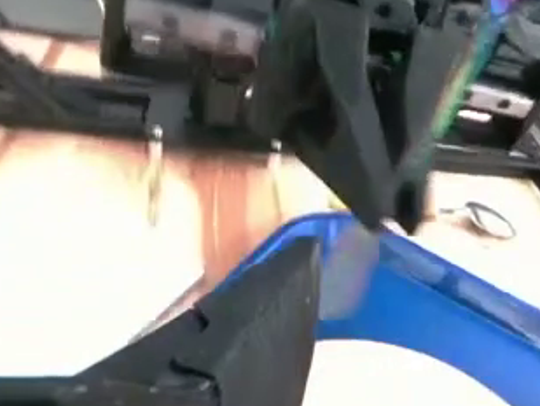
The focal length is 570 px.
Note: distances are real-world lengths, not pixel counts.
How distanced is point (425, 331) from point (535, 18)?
11.674 ft

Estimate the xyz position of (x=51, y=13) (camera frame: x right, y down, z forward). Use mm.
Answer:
(-244, -218, 694)

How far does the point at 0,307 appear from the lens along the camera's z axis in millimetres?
386

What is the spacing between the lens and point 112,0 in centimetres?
21.4

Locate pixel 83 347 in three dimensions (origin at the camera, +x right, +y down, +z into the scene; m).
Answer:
(-0.107, 0.084, 0.372)

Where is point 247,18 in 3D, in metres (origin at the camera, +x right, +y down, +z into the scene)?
(-0.008, -0.068, 0.209)

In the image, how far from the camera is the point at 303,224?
1.529 feet

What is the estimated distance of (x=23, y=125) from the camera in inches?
20.86

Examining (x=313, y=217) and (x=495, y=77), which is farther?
(x=313, y=217)

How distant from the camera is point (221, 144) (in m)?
0.547

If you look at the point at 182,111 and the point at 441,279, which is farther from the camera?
the point at 182,111

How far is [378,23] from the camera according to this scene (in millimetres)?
198

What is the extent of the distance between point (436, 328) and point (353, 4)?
296mm

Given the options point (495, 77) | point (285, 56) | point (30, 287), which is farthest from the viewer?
point (30, 287)

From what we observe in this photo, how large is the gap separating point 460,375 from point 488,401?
2.3 cm

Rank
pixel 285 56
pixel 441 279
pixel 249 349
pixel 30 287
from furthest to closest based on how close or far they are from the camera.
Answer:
pixel 441 279 > pixel 30 287 > pixel 285 56 > pixel 249 349

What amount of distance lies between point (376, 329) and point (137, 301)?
166 millimetres

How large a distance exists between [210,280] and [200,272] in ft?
0.036

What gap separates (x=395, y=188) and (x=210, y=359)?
0.363 feet

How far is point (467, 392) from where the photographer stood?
345 millimetres

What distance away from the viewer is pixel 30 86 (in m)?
0.511

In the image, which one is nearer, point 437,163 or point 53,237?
point 53,237

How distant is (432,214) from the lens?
53.3 cm
